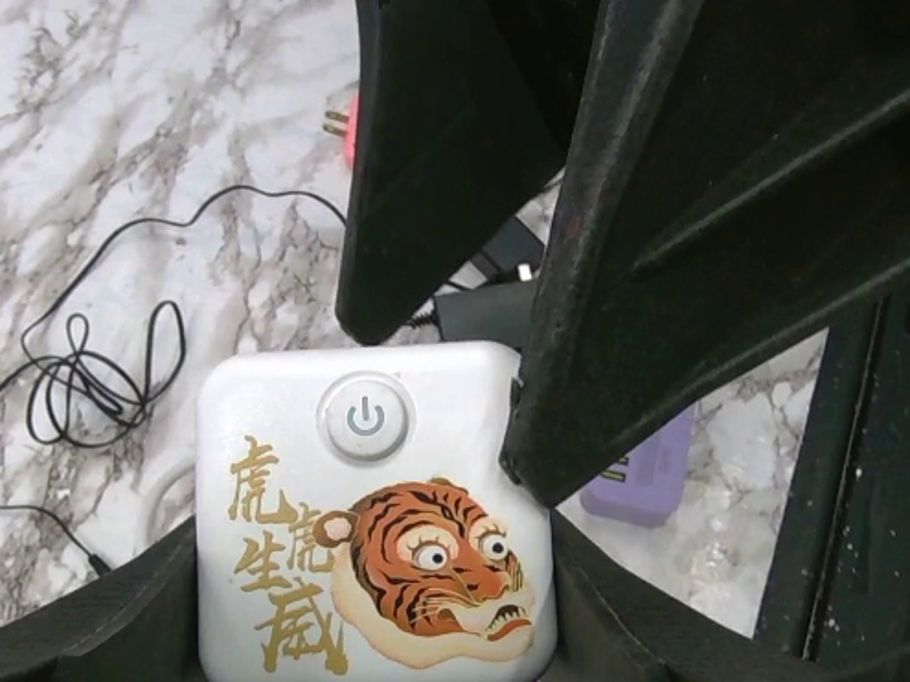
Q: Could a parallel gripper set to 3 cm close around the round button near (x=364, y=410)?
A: yes
